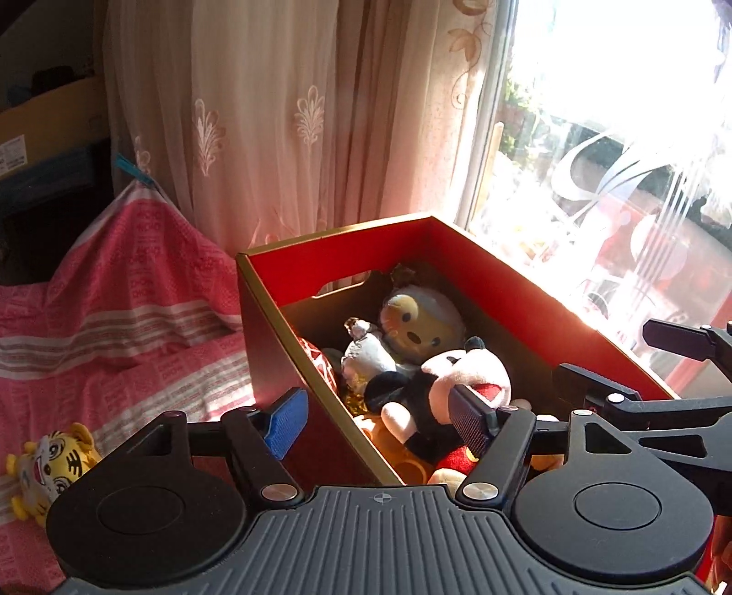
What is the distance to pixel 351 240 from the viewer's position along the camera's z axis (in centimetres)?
36.9

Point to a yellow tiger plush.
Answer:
(50,462)

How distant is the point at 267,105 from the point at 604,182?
59.2cm

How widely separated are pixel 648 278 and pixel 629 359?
1.242 ft

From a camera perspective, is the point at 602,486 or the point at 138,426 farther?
the point at 138,426

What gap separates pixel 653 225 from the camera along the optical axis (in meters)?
0.468

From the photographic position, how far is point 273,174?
45.6 cm

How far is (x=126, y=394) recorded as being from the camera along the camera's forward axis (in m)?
0.404

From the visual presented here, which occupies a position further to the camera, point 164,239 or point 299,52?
point 164,239

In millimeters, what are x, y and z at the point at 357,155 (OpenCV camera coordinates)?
(-43, -299, 610)

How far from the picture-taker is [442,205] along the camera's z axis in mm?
629

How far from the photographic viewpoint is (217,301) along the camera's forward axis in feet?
1.653

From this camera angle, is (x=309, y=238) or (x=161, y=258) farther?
(x=161, y=258)

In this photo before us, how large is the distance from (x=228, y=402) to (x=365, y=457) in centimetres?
32.8

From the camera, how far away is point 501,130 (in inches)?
26.99

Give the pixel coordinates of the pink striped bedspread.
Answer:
(114, 320)

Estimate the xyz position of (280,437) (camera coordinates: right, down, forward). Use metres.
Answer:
(-0.036, 0.044, 0.114)

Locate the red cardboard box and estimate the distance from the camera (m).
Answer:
(503,293), 0.378 m

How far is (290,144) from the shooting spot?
1.476 feet

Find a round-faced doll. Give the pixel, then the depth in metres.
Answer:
(421, 320), 0.374 metres

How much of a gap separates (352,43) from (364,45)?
0.022 m

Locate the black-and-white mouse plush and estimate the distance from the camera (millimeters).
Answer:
(480,368), 274 millimeters
